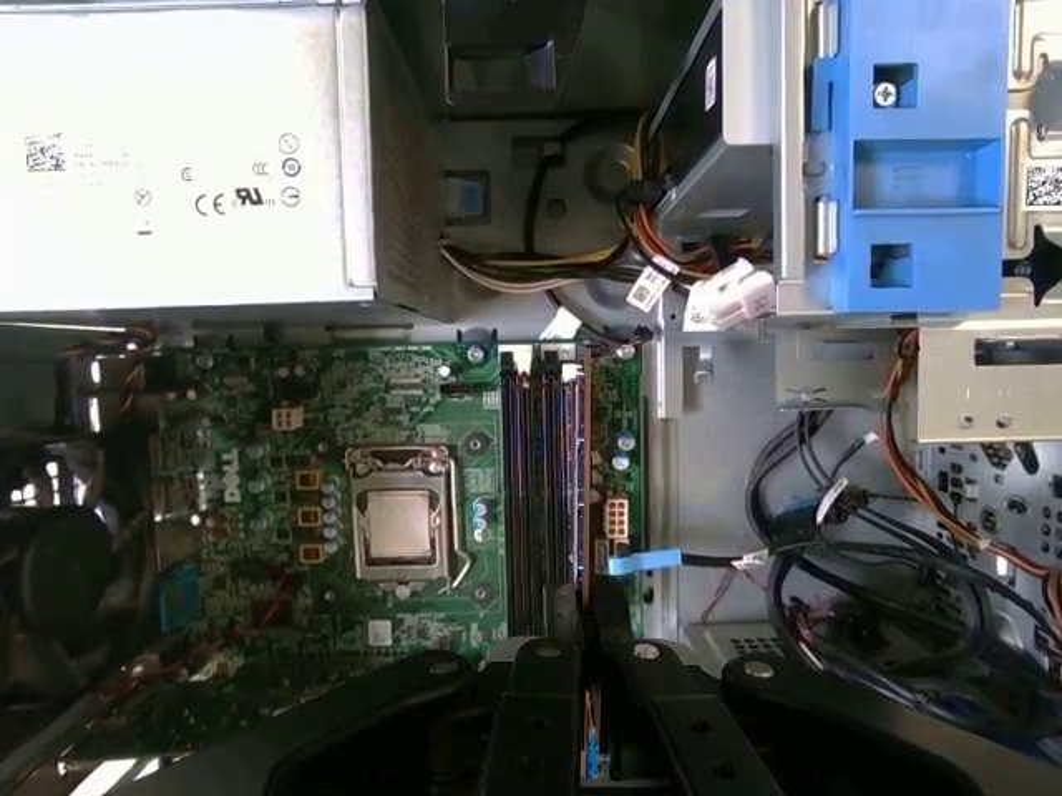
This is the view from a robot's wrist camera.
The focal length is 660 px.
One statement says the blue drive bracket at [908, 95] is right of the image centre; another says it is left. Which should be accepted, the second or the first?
the first
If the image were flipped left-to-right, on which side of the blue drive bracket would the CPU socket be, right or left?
right
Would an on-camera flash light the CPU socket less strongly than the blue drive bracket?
yes
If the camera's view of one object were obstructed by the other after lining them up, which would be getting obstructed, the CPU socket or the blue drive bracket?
the CPU socket
